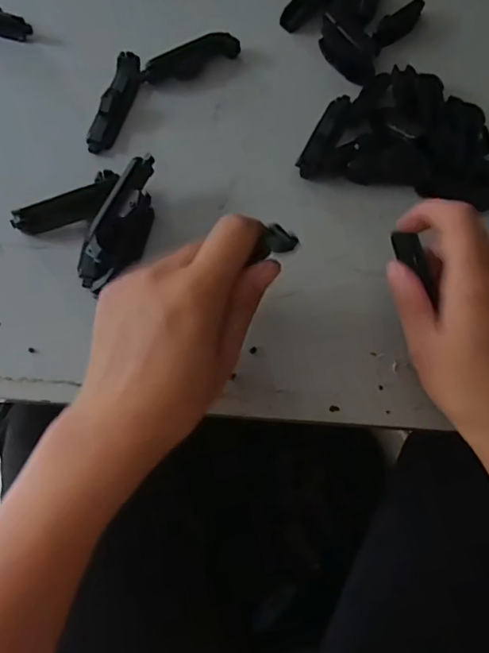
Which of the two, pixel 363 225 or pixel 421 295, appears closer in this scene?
pixel 421 295

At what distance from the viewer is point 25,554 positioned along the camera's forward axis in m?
0.22

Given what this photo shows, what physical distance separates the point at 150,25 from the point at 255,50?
0.08 metres

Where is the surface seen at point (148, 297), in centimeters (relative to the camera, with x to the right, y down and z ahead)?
(-4.3, -1.3, 22.6)

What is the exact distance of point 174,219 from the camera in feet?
1.10

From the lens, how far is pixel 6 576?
8.59 inches

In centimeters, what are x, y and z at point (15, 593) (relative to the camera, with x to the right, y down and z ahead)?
(-10.0, 11.6, 21.9)

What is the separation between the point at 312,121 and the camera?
1.168ft

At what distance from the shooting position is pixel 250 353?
306 mm

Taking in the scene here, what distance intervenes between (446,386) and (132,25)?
343mm

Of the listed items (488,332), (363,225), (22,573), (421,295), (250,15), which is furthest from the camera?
(250,15)

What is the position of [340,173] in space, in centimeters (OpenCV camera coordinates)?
(6.5, -10.4, 34.1)

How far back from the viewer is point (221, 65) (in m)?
0.37

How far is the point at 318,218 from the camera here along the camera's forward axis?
342mm

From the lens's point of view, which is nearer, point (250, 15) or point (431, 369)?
point (431, 369)

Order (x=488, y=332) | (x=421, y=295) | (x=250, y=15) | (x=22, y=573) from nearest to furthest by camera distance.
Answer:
(x=22, y=573) < (x=488, y=332) < (x=421, y=295) < (x=250, y=15)

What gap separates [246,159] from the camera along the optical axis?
0.35 meters

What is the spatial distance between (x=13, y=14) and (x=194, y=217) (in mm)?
200

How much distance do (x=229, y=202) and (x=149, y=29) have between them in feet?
0.52

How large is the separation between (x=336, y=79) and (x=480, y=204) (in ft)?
0.45

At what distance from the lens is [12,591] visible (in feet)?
0.72

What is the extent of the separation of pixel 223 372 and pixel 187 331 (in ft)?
0.11
